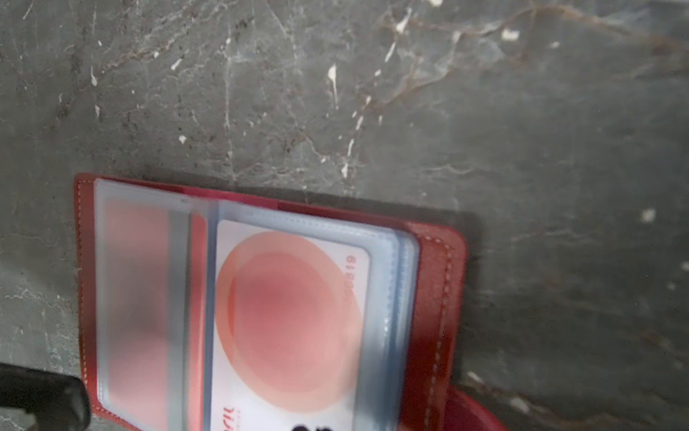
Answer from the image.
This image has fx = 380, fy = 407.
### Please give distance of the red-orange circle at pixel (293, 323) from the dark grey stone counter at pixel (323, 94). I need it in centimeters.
Around 6.6 centimeters.

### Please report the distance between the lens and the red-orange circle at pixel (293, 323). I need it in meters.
Roughly 0.114 meters.

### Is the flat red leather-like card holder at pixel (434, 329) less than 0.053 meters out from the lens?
No

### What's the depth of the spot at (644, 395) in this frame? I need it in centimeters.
I'd estimate 8.9 centimeters.

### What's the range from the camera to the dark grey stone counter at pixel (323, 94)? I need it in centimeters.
That's 11.6 centimeters.

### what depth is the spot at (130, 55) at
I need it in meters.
0.151 meters or so.

